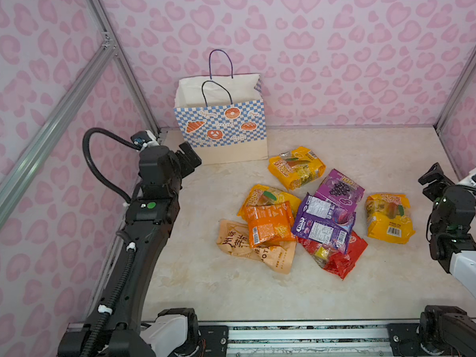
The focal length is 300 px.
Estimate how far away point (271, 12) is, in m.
0.915
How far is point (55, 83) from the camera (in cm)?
73.8
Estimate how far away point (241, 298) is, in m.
0.815
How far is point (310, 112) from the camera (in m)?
1.211
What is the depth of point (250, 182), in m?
1.064
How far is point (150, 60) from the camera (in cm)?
101.3
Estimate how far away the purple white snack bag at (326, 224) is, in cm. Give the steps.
Edge pixels: (317, 244), (334, 205)
Real span ≈ 12.9 cm
Apparent span = √((334 − 317)² + (244 − 205)²) = 43 px
Depth = focal length × real span / apparent span = 300 × 12.9 / 43 = 90.0 cm
